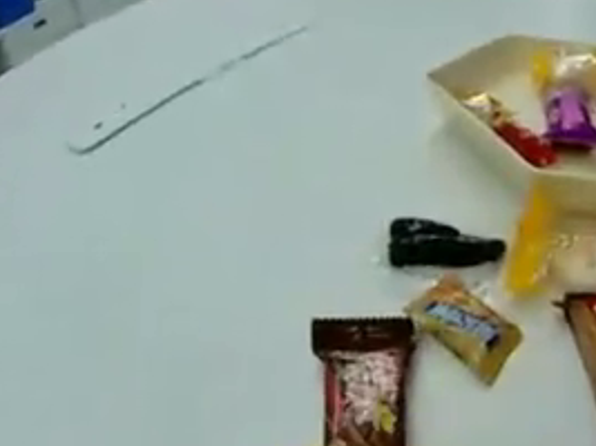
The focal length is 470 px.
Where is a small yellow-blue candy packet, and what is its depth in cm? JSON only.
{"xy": [465, 324], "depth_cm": 16.9}
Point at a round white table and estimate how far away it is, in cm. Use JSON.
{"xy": [52, 311], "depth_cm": 20.7}
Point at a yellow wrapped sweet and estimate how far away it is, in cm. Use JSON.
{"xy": [579, 259], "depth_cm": 17.3}
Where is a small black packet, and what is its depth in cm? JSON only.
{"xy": [443, 241], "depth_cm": 19.8}
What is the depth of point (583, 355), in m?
0.158
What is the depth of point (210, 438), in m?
0.156
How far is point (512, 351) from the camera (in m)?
0.169
